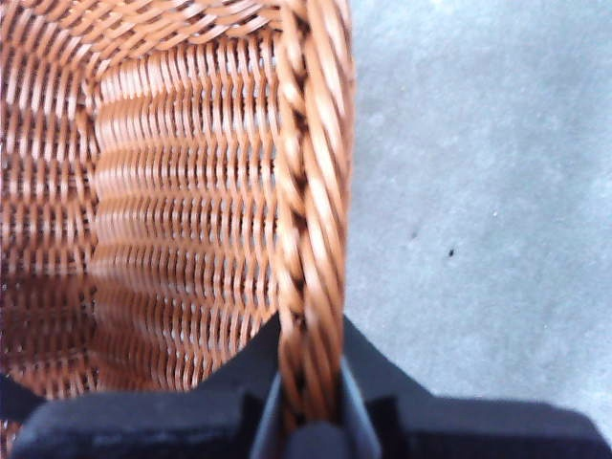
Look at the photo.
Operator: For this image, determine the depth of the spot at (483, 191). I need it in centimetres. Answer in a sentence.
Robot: From the viewpoint of this photo, the spot at (483, 191) is 25.7 cm away.
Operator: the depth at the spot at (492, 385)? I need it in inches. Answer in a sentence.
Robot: The distance from the camera to the spot at (492, 385) is 9.3 in.
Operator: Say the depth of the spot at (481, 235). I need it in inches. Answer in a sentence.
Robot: The depth of the spot at (481, 235) is 10.0 in.
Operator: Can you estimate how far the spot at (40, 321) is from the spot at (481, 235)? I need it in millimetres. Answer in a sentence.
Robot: distance from the spot at (481, 235) to the spot at (40, 321) is roughly 246 mm
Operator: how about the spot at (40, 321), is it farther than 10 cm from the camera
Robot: Yes.
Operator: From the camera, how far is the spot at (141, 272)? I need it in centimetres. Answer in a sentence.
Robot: The spot at (141, 272) is at a depth of 22.0 cm.
